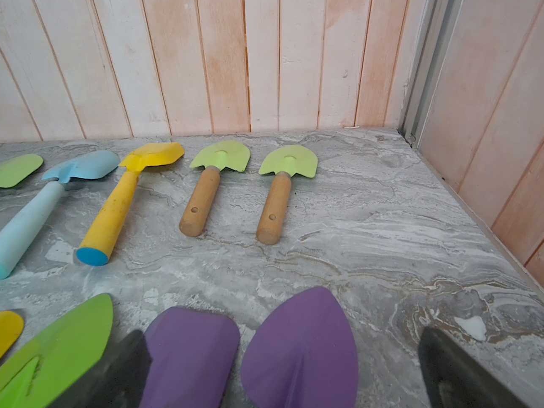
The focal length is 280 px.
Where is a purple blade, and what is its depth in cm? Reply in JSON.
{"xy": [300, 362], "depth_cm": 17.3}
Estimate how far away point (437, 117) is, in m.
0.433
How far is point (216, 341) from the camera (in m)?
0.196
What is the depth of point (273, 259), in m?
0.265
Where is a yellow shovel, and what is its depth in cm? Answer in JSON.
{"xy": [156, 153], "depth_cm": 35.2}
